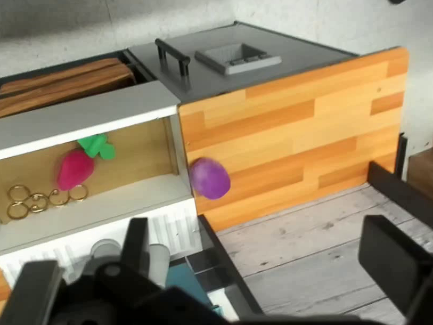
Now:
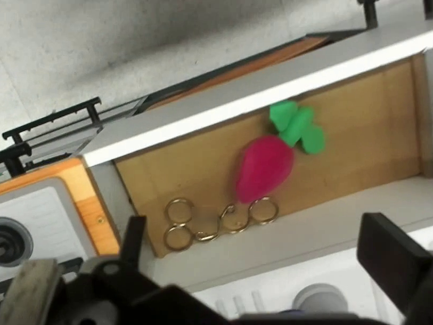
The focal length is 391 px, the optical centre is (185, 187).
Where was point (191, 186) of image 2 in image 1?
[27, 177]
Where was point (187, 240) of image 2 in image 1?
[24, 212]
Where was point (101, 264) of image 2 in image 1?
on the gripper
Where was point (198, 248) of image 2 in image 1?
[32, 217]
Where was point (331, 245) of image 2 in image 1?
[113, 217]
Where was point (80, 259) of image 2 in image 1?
out of view
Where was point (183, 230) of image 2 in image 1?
[21, 206]
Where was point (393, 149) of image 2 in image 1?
[157, 158]
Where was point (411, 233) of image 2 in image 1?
[154, 211]
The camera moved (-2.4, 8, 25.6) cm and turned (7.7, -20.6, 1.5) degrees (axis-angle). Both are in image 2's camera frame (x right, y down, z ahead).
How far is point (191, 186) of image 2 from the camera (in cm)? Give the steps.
Same point in image 1: (27, 177)
Lens distortion: small
Without the rotation = (27, 177) rotated by (-7.7, 20.6, -1.5) degrees = (176, 231)
Parallax in y = 231 − 186 = 45 px
Pixels from centre = 231 − 187 = 44 px
Depth = (focal length × move down − pixels from centre × move ahead) ÷ parallax = (391 × 8 − 44 × 25.6) ÷ 45 = (3128 − 1126.4) ÷ 45 = 2001.6 ÷ 45 = 44.5 cm
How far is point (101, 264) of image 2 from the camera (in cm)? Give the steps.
Same point in image 1: it moves with the camera, so can't triangulate
Depth by eye ≈ 11.4 cm
